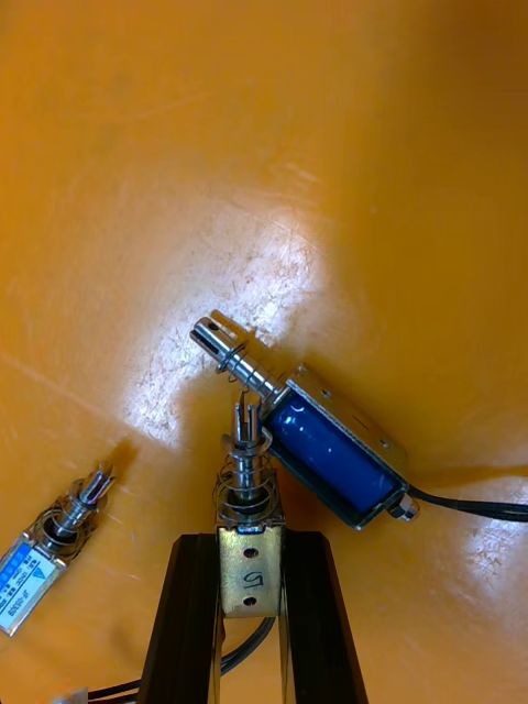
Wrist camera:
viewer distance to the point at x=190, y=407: 10.1 cm.
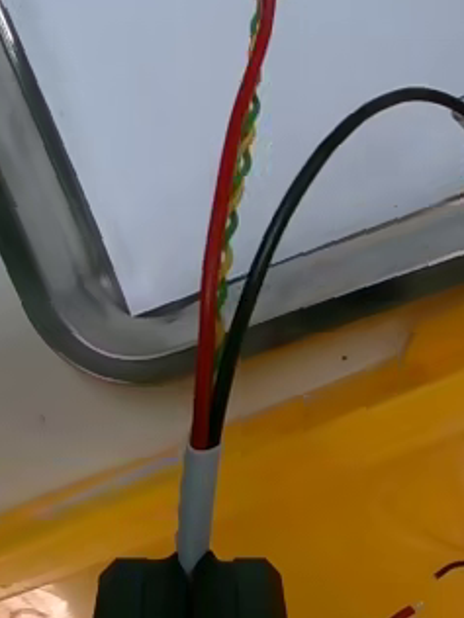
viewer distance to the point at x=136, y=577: 10.2 cm.
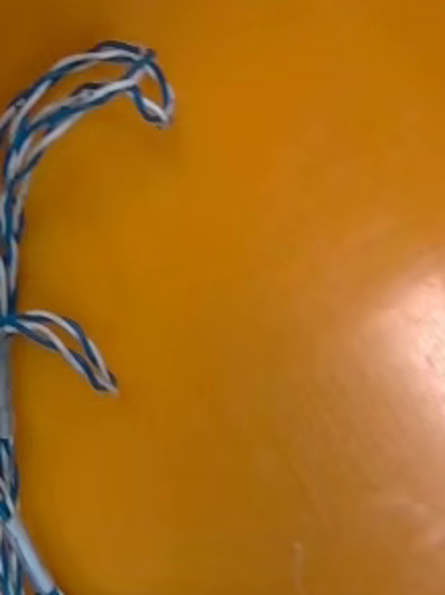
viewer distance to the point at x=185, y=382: 16.0 cm.
